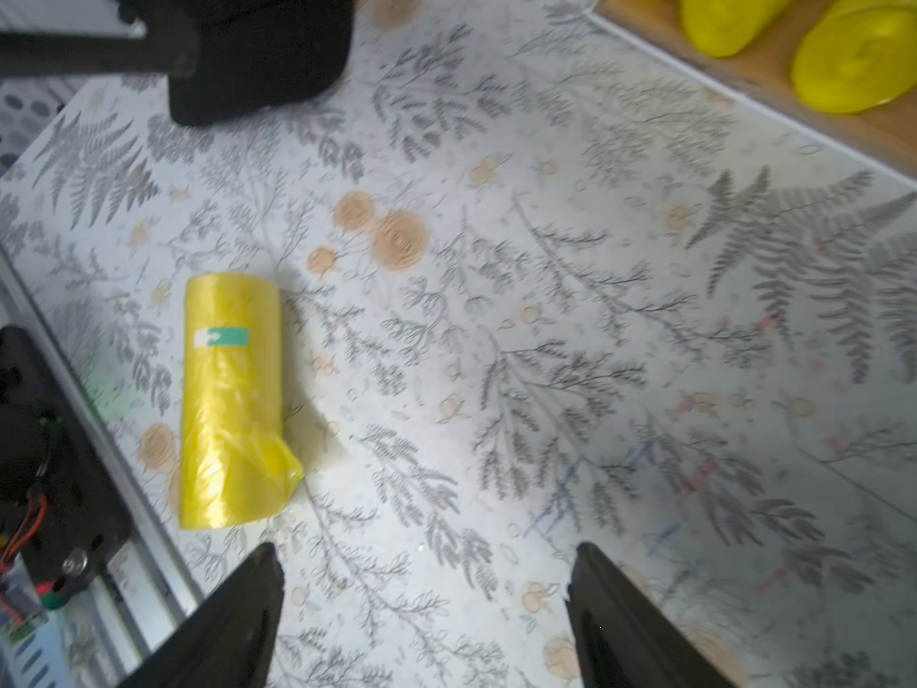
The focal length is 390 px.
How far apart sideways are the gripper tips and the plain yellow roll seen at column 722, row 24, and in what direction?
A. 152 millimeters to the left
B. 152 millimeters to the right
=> B
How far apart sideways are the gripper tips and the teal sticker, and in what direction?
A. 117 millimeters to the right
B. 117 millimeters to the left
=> B
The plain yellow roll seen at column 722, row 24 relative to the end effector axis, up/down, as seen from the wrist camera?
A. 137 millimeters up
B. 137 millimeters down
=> A
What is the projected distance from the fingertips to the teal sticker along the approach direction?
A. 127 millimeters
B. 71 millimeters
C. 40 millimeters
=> A
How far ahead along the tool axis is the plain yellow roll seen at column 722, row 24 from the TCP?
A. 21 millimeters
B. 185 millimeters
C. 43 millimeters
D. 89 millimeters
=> B
